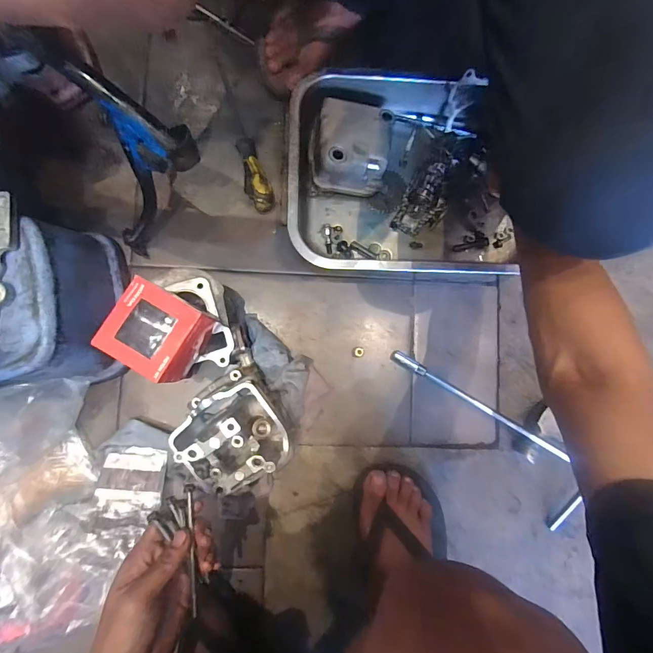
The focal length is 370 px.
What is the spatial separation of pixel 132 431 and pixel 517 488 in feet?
1.718

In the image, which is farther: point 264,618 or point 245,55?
point 245,55

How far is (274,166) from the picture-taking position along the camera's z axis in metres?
0.533

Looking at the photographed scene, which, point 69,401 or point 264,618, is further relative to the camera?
point 264,618

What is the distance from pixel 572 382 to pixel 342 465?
318 millimetres

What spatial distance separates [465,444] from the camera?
0.523 m

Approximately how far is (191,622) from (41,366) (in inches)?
13.93

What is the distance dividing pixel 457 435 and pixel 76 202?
57.9 centimetres

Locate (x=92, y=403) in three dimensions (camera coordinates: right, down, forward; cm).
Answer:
(-30.5, 10.1, 48.9)

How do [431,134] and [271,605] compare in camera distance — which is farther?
[431,134]

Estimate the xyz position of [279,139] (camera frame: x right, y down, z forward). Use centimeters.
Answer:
(-6.6, -26.4, 53.1)

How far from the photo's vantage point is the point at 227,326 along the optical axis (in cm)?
43.6

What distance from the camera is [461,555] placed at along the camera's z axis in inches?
19.87

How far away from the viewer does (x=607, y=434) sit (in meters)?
0.250

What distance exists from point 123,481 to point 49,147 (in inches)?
15.67

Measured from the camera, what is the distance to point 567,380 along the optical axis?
11.43 inches

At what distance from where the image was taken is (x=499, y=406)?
1.747 feet

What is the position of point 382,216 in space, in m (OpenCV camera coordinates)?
(0.081, -0.156, 0.535)

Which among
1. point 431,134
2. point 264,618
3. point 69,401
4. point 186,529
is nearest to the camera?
point 186,529

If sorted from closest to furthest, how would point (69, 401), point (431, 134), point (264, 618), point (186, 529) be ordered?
point (186, 529), point (69, 401), point (264, 618), point (431, 134)

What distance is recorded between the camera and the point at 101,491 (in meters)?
0.460

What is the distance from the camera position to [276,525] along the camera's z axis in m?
0.500

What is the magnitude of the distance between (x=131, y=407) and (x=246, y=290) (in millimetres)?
225
